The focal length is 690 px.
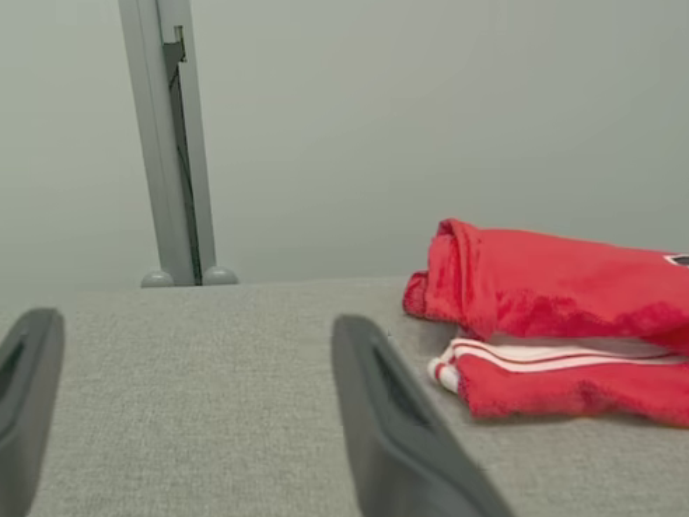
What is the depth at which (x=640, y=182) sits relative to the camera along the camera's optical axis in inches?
29.37

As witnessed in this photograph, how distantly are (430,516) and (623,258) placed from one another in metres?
0.363

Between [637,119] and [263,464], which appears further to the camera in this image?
[637,119]

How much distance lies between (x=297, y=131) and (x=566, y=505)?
502mm

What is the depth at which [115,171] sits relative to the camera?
702mm

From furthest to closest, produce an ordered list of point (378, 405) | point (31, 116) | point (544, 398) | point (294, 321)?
1. point (31, 116)
2. point (294, 321)
3. point (544, 398)
4. point (378, 405)

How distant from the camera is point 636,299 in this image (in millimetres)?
358

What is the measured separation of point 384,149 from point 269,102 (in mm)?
124

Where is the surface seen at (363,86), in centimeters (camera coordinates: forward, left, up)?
(69.1, -1.6, 16.7)

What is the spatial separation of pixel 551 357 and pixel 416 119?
1.348ft

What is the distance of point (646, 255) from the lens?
42.0cm

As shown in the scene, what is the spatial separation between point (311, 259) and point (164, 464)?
495 mm

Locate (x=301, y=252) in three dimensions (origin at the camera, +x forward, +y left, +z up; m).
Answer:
(0.760, 0.048, 0.007)

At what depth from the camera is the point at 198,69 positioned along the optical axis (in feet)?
2.205

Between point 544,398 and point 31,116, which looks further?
point 31,116

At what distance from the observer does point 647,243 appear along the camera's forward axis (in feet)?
2.538

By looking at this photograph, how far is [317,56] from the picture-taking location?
26.56 inches

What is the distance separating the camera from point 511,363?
1.091 feet

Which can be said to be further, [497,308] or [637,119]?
[637,119]

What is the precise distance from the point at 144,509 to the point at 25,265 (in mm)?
567

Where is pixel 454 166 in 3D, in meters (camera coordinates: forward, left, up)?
(0.729, -0.106, 0.092)

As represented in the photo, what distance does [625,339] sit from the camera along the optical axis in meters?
0.370

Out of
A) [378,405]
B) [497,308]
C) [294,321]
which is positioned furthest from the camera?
[294,321]
